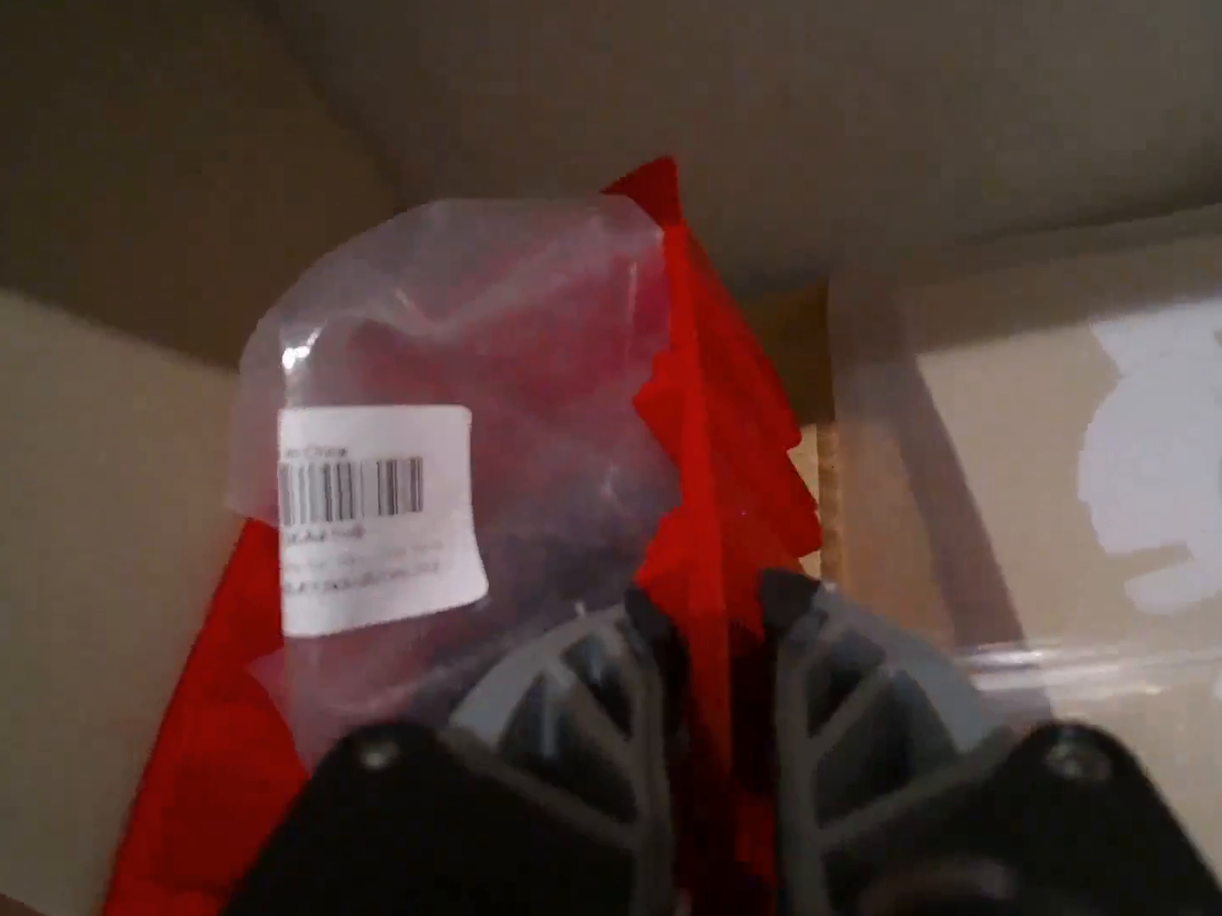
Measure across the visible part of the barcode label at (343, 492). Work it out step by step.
Real span ≈ 2.2 cm
Opposite edges: (279, 496), (423, 488)
Span in pixels = √((423 − 279)² + (496 − 488)²) = 144 px
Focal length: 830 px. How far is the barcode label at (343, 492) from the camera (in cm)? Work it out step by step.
Depth = focal length × real span / span in pixels = 830 × 2.2 / 144 = 12.7 cm
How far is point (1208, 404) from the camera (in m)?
0.195
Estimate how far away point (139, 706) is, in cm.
12.7
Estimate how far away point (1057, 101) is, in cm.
32.8
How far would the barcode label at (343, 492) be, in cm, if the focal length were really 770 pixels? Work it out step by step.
Depth = focal length × real span / span in pixels = 770 × 2.2 / 144 = 11.8 cm
